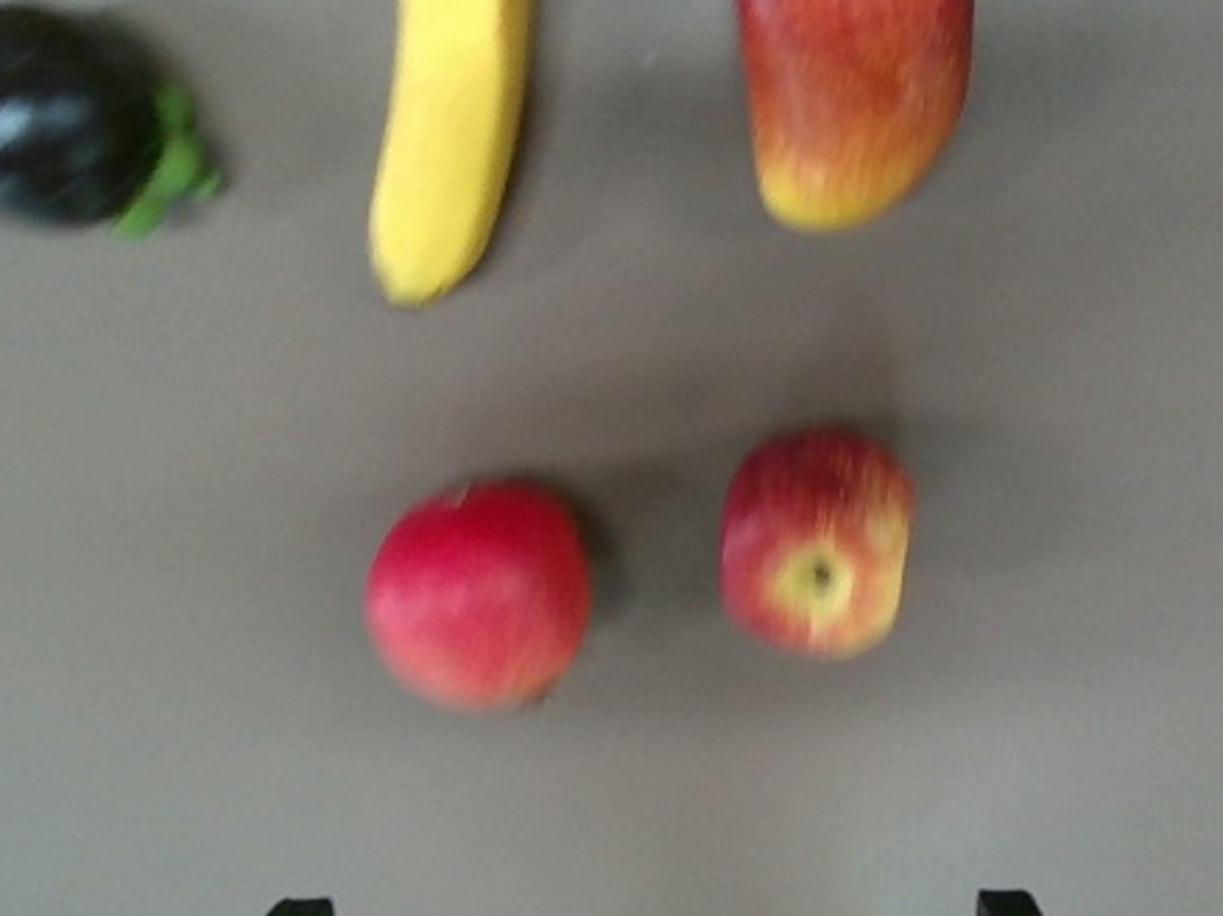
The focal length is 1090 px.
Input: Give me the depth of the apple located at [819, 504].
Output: Its depth is about 34.5 cm.
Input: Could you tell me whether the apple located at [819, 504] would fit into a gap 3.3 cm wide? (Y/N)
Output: N
